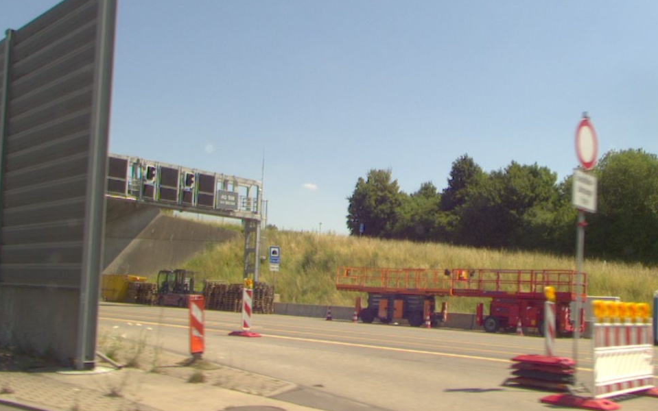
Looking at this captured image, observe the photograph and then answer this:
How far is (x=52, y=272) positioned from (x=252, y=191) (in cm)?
4048

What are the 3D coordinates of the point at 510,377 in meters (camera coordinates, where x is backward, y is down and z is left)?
(-10.13, 2.56, -2.81)

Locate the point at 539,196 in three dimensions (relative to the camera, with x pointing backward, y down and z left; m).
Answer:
(-66.31, -0.82, -20.97)

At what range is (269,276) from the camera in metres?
51.7

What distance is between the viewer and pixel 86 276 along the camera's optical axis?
10003 millimetres

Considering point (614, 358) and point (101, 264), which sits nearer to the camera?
point (614, 358)

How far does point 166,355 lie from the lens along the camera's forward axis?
11.3 meters

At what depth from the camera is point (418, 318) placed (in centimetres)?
3433

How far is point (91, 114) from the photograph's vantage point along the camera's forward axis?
10.5 metres

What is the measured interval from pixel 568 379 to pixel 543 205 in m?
59.3

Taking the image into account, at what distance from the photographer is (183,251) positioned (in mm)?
62599

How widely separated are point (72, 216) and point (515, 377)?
7612 mm

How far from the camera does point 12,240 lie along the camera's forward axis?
1267 centimetres

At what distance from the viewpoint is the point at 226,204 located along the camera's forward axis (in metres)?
48.0

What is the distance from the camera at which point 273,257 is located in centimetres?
5000

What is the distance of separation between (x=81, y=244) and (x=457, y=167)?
68062mm

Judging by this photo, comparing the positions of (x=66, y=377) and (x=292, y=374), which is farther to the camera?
(x=292, y=374)

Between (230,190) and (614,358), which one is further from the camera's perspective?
(230,190)

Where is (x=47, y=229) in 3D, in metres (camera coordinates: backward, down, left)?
(-11.42, 0.40, 4.67)

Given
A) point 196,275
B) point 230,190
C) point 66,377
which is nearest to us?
point 66,377

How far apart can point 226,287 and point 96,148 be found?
1448 inches

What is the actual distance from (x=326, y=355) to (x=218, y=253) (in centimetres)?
4766

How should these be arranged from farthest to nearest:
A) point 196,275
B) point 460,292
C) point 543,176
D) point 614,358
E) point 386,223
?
point 386,223, point 543,176, point 196,275, point 460,292, point 614,358
